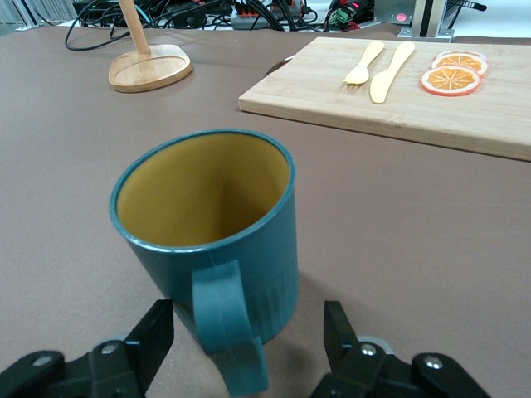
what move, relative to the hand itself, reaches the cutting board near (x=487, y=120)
You'd move 21.2 cm to the right, 12.6 cm up and 14.0 cm forward.
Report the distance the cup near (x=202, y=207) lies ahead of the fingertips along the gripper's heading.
3.2 cm or so.
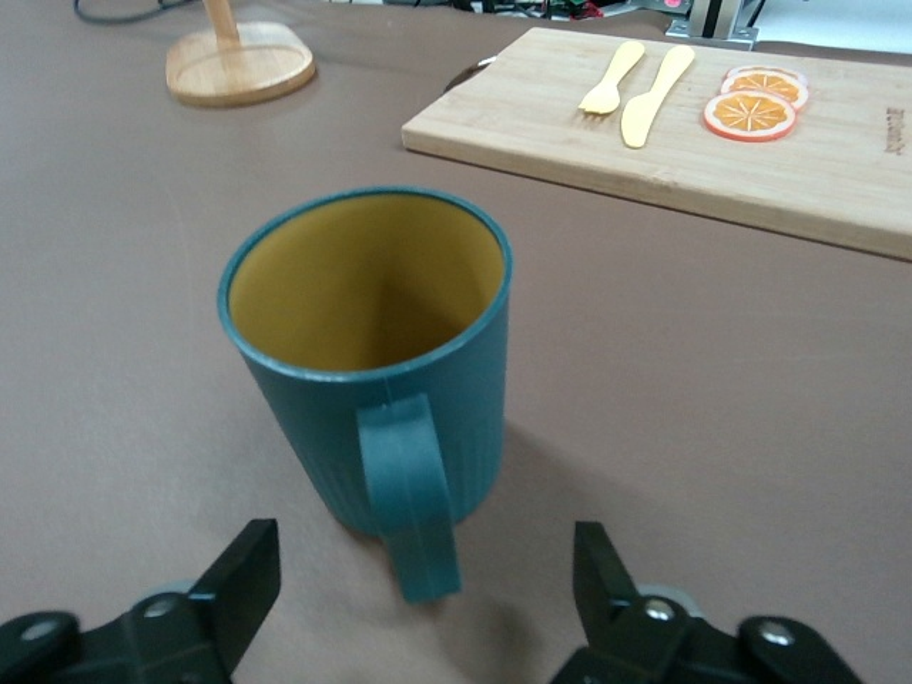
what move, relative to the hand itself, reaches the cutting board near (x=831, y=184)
You'd move 22.5 cm to the right, 14.3 cm up and 16.6 cm forward.
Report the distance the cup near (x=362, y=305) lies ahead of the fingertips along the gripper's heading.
5.5 cm or so.
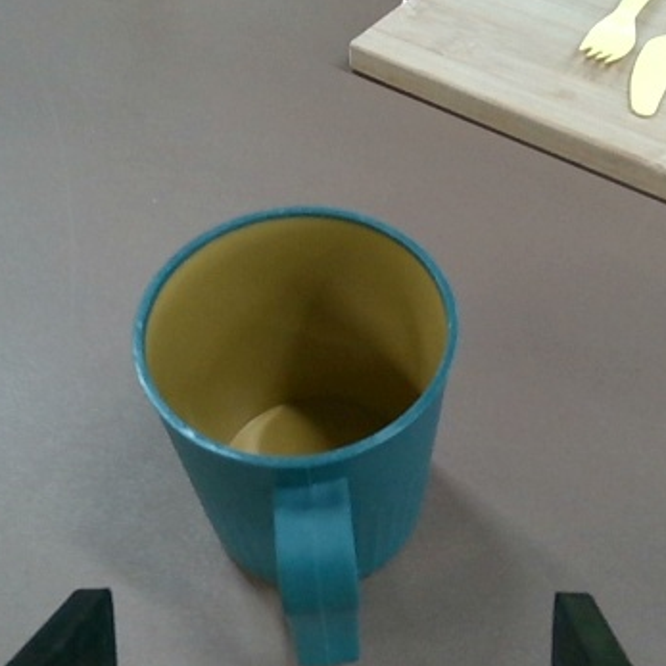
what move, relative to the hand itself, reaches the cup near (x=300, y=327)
You'd move 1.7 cm to the left, 6.3 cm up and 9.2 cm forward.
